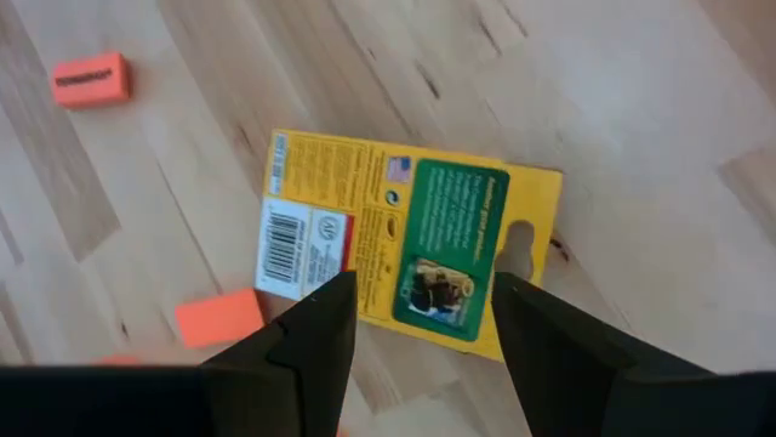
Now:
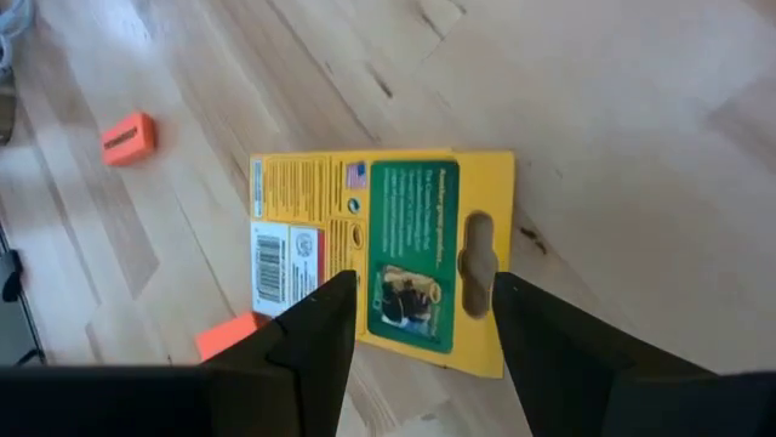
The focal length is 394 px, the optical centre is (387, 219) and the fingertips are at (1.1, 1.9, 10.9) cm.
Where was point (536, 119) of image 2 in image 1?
[581, 147]
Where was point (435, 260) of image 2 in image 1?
[473, 258]
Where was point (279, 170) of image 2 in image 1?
[307, 149]
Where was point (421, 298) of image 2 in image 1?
[453, 291]
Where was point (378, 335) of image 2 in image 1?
[403, 322]
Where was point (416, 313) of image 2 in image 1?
[446, 304]
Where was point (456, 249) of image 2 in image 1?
[495, 251]
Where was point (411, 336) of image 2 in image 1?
[437, 325]
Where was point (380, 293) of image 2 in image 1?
[410, 282]
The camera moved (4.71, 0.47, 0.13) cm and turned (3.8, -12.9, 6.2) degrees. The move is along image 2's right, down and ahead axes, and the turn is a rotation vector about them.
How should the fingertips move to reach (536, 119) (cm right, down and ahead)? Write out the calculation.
In image 1: (581, 147)
Lens distortion: small
Without the rotation = (581, 147) rotated by (-3.8, 12.9, -6.2) degrees = (694, 136)
Parallax in x = 694 - 536 = 158 px
Pixels from centre = 694 - 387 = 307 px
Depth = (focal length × move right - pixels from centre × move ahead) / parallax = (394 × 4.71 - 307 × 0.13) / 158 = (1855.74 - 39.91) / 158 = 1815.83 / 158 = 11.5 cm
Right of the camera = (x - centre x) × depth / focal length = (536 - 387) × 11.5 / 394 = 4.3 cm
Down from the camera = (y - centre y) × depth / focal length = (119 - 219) × 11.5 / 394 = -2.9 cm
Offset = (right, down, depth) - fingertips = (4.3, -2.9, 11.5) - (1.1, 1.9, 10.9) = (3.2, -4.8, 0.6) cm
Between the fingers? no
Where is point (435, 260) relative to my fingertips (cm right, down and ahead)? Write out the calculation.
In image 1: (473, 258)
Lens distortion: small
Without the rotation = (473, 258) rotated by (-3.8, 12.9, -6.2) degrees = (579, 273)
Parallax in x = 579 - 435 = 144 px
Pixels from centre = 579 - 387 = 192 px
Depth = (focal length × move right - pixels from centre × move ahead) / parallax = (394 × 4.71 - 192 × 0.13) / 144 = (1855.74 - 24.96) / 144 = 1830.78 / 144 = 12.7 cm
Right of the camera = (x - centre x) × depth / focal length = (435 - 387) × 12.7 / 394 = 1.5 cm
Down from the camera = (y - centre y) × depth / focal length = (260 - 219) × 12.7 / 394 = 1.3 cm
Offset = (right, down, depth) - fingertips = (1.5, 1.3, 12.7) - (1.1, 1.9, 10.9) = (0.4, -0.6, 1.8) cm
Between the fingers? no
